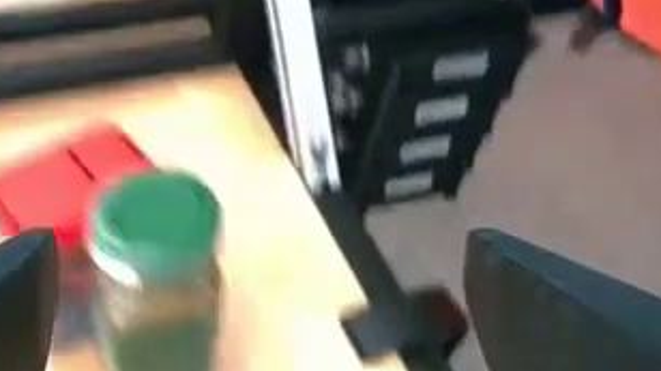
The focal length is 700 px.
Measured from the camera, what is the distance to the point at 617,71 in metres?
1.814

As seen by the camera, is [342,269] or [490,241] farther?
[342,269]

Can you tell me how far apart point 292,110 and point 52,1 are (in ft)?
0.616

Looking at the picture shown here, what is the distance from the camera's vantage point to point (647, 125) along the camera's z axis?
1695 millimetres

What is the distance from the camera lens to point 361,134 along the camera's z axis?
1.786 ft

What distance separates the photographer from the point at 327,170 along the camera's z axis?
1.303 ft

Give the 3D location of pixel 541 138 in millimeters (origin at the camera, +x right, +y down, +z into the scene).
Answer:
(439, -103, 1590)

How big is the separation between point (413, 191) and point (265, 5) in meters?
0.263

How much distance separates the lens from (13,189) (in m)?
0.252

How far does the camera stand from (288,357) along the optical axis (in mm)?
321

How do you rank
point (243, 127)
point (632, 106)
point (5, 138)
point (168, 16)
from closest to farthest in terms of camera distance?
point (5, 138) → point (243, 127) → point (168, 16) → point (632, 106)

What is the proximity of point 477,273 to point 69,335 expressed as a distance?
0.230 m

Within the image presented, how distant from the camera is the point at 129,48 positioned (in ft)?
1.398

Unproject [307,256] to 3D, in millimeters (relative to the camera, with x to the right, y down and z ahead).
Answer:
(-13, 36, 360)

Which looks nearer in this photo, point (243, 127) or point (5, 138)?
point (5, 138)

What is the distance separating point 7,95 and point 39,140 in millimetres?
40

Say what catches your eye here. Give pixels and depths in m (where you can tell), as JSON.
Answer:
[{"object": "red blocky container", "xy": [67, 176], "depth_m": 0.261}, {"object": "small round green-lidded glass jar", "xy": [155, 288]}]

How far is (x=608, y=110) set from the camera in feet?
5.598
